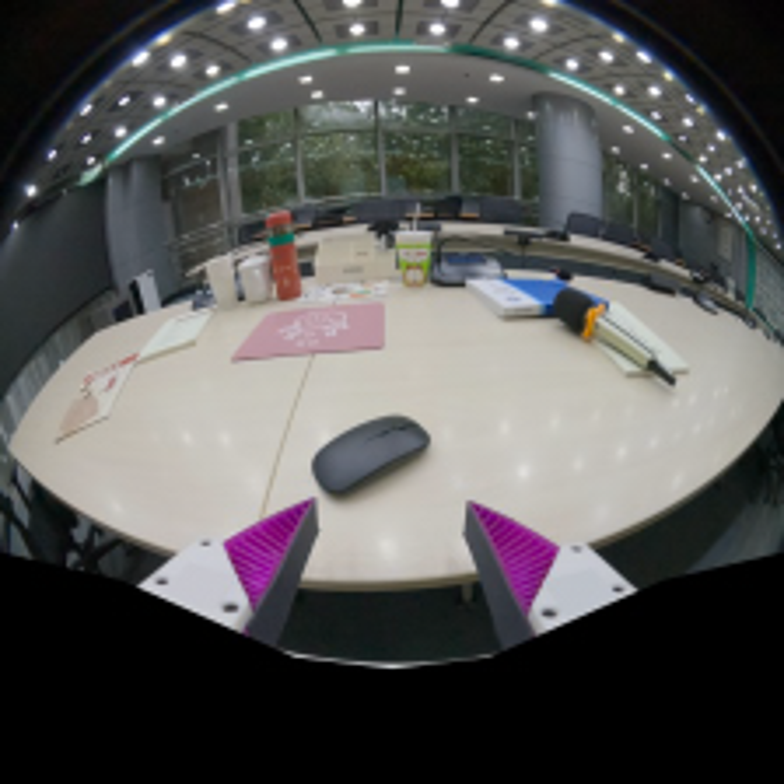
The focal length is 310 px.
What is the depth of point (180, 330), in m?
0.60
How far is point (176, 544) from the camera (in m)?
0.20
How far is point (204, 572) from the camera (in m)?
0.07
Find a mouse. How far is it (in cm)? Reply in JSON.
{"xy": [369, 453], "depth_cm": 25.8}
